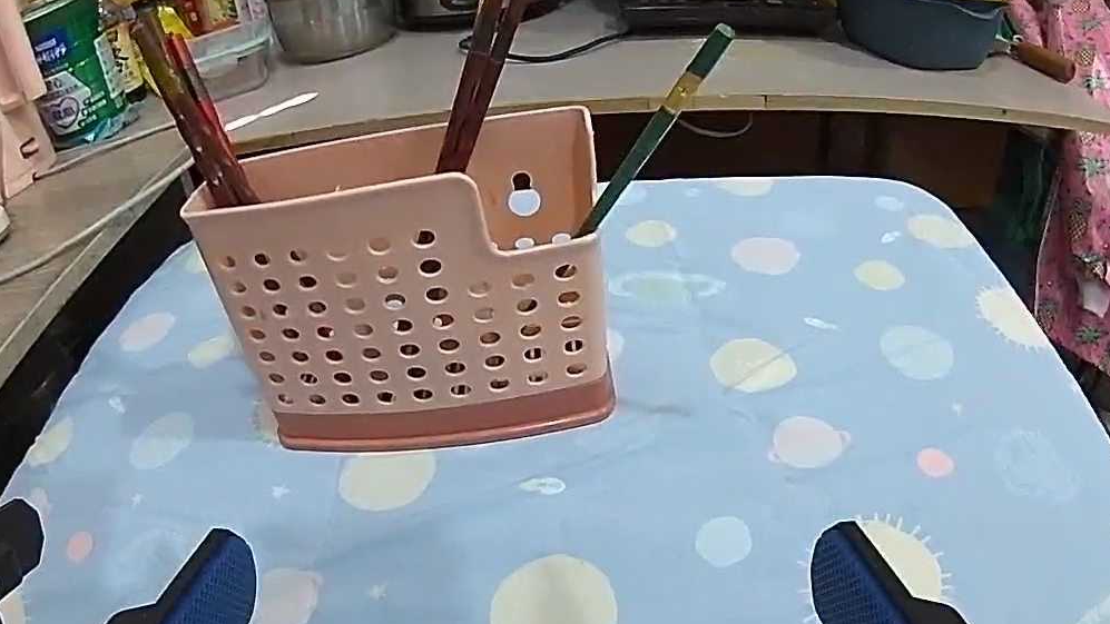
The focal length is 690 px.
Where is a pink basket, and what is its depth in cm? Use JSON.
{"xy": [403, 307], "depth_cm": 30.1}
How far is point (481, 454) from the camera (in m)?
0.342
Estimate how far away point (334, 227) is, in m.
0.274
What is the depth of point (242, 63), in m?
0.768
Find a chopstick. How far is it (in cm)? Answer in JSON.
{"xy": [718, 41], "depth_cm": 21.0}
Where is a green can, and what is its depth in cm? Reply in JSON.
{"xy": [81, 107], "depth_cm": 71.5}
